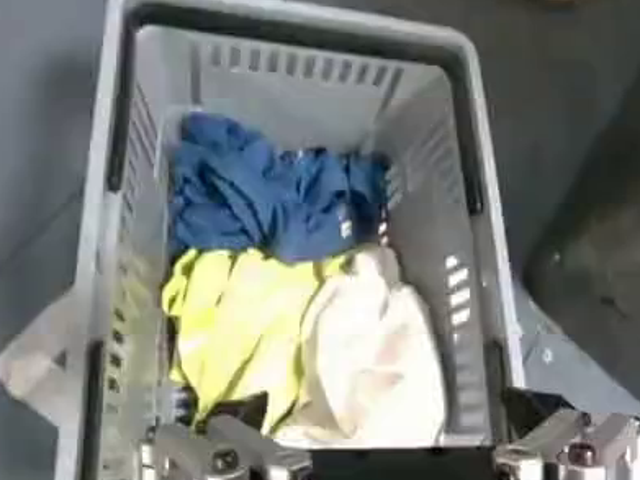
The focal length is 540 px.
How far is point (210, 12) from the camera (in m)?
0.443
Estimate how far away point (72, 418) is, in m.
0.312
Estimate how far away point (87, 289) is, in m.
0.348
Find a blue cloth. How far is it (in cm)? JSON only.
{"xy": [259, 189], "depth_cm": 53.5}
